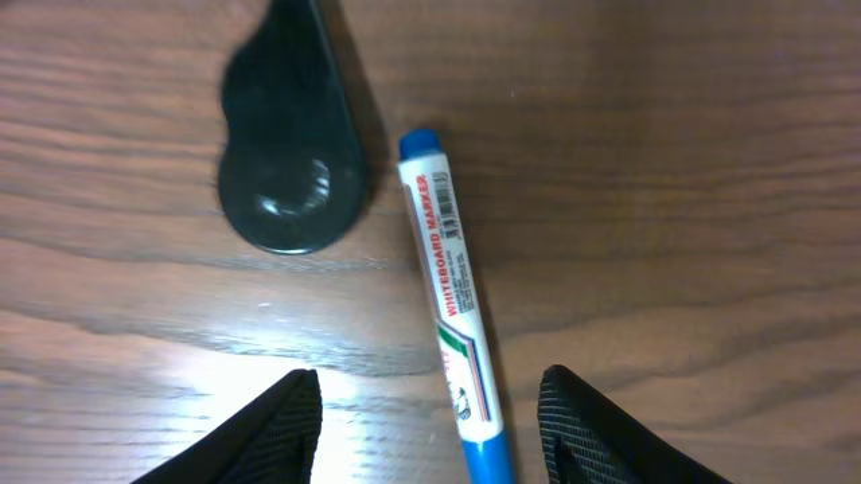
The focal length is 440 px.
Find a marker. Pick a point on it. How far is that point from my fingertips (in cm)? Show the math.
Where the fingertips would meet: pixel (425, 400), depth ≈ 9.5 cm
Marker: pixel (425, 175), depth ≈ 13.4 cm
Ahead = object depth - fingertip depth = 13.4 - 9.5 = 3.9 cm
Right of the fingertips ≈ 0.0 cm
Down from the fingertips ≈ -5.5 cm
Straight-line distance = sqrt(ahead^2 + right^2 + down^2) = sqrt(3.9^2 + 0.0^2 + (-5.5)^2) = 6.7 cm
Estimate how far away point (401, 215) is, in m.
0.150
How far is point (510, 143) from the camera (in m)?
0.149
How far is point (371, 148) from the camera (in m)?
0.148
